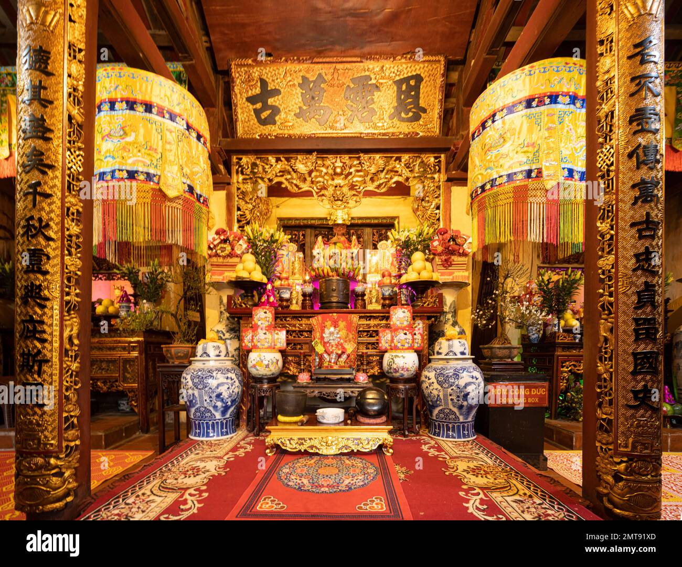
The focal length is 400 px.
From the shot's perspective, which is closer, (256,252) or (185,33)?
(185,33)

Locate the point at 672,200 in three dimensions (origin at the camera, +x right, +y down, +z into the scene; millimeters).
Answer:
(4300, -1076, 5203)

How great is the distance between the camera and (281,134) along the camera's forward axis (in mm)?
5059

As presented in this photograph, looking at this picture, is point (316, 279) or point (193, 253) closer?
point (193, 253)

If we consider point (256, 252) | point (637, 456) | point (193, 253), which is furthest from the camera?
point (256, 252)

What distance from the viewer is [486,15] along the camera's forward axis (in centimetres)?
405

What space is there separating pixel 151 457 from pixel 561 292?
4.76m

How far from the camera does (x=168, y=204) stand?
2527 millimetres

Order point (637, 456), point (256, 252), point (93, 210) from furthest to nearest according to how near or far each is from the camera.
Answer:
point (256, 252) → point (93, 210) → point (637, 456)

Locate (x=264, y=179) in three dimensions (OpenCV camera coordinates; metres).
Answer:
(-0.97, -1.31, 5.07)

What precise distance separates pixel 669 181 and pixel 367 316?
422cm

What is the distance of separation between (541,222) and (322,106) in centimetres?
352

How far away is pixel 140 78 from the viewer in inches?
97.2

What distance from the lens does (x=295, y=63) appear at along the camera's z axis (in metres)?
4.91

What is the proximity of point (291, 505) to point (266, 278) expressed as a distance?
8.38ft

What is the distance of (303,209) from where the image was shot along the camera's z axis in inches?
242

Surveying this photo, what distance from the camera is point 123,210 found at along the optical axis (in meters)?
2.43

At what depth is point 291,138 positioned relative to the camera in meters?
5.02

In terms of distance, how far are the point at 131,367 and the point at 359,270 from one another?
2740 mm

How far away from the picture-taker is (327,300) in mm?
4281

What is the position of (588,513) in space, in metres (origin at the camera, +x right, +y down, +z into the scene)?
(1.17, 1.08, 1.88)

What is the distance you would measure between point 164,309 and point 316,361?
233cm
